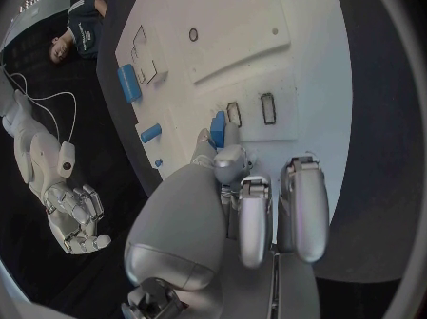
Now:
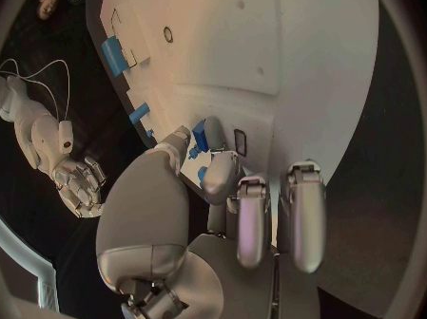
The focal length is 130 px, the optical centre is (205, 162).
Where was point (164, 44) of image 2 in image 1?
[189, 45]
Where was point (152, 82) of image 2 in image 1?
[167, 99]
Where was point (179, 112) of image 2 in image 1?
[196, 118]
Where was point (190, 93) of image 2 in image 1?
[211, 86]
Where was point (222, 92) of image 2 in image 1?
[243, 69]
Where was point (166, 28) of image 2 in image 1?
[192, 30]
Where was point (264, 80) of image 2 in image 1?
[279, 36]
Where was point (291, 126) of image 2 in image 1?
[307, 69]
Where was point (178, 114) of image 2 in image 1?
[195, 122]
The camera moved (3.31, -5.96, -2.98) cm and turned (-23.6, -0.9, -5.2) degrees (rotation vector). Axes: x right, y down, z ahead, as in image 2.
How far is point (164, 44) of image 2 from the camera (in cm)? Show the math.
In image 1: (189, 45)
Lens distortion: too large to triangulate
Depth by eye ≈ 10.3 cm
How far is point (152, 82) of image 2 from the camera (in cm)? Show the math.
In image 1: (167, 99)
Lens distortion: too large to triangulate
Depth by eye ≈ 17.6 cm
